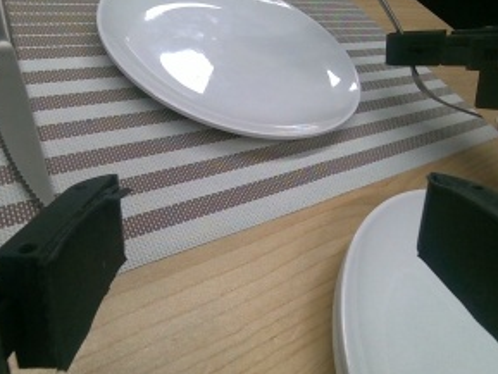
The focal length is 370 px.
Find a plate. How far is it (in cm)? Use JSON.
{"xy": [216, 47], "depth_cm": 29.0}
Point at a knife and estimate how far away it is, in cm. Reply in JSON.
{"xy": [4, 87], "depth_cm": 20.1}
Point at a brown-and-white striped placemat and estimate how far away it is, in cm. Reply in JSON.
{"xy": [216, 181], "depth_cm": 20.9}
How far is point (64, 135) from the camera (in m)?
0.198
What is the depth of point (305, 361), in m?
0.161
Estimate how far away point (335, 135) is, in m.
0.271
